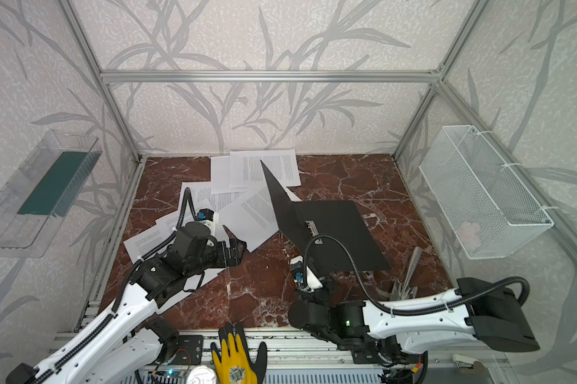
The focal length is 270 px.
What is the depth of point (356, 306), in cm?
57.6
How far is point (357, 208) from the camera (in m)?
1.061
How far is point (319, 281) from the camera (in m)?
0.670
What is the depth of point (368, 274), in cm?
89.7
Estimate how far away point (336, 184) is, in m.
1.152
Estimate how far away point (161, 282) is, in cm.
51.4
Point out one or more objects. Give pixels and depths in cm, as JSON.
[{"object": "yellow black work glove", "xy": [232, 347], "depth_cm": 73.9}, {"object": "printed paper back underneath", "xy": [220, 166], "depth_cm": 118.9}]
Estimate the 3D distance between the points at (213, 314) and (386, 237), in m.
0.652
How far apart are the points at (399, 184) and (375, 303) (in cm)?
74.9
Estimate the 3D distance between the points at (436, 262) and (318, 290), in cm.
52.6
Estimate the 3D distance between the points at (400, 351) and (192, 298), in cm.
57.4
